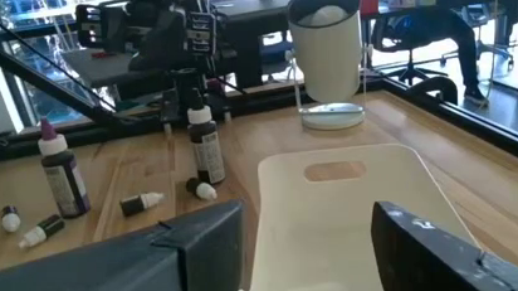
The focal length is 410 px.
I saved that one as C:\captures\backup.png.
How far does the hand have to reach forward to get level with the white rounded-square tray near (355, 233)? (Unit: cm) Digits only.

23.3

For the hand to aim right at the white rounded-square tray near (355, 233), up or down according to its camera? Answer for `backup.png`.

down

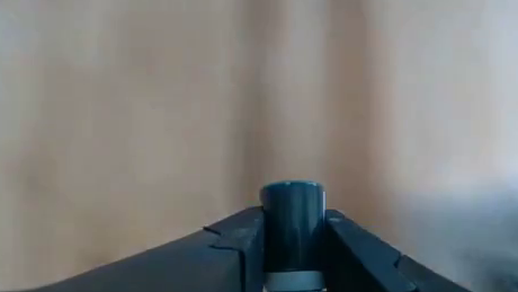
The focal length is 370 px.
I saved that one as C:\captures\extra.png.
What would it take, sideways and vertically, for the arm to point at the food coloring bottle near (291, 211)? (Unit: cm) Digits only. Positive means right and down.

-0.3, -1.0

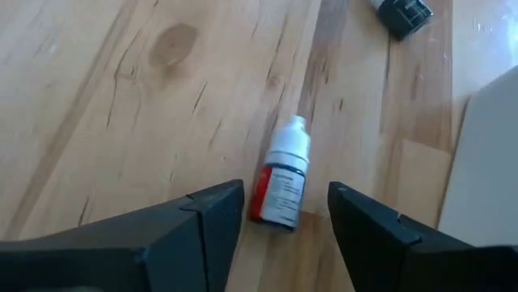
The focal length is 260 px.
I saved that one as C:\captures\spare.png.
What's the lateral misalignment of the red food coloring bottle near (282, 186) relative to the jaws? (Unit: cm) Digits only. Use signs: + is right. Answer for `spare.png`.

-0.4

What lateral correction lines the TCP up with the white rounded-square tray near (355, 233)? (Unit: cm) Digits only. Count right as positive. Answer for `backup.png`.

6.4

